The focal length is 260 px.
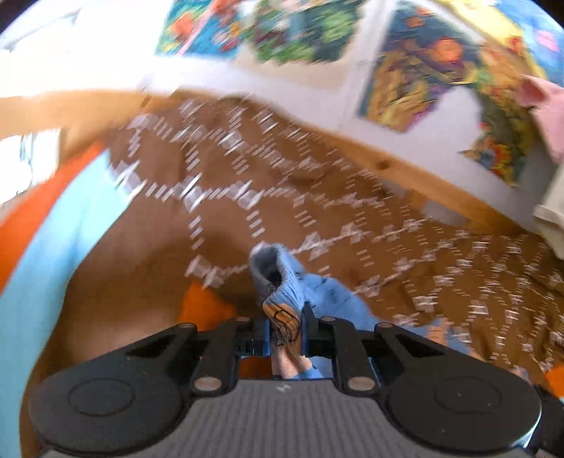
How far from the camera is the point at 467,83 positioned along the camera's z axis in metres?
0.45

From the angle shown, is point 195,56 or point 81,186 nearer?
point 81,186

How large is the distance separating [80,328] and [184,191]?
0.477 ft

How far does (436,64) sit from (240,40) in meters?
0.48

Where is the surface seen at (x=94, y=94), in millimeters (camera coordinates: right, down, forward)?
(-246, -195, 228)

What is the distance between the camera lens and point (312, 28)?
45.2 cm

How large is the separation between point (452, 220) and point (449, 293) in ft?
0.94

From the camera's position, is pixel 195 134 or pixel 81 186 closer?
pixel 81 186

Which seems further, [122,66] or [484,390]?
[122,66]

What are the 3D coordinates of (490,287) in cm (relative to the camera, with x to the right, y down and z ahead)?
(38.0, 7.9, 37.1)

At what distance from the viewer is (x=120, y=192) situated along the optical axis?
0.507 ft

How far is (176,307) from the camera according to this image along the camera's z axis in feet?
0.54

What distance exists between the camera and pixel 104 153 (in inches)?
5.90

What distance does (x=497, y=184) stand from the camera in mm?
544

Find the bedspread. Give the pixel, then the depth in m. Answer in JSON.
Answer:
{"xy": [211, 175], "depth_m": 0.242}

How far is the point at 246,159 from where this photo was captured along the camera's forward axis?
289 mm

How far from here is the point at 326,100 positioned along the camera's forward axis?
530 millimetres

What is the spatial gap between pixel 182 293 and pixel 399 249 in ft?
1.17

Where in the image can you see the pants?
[282, 282]
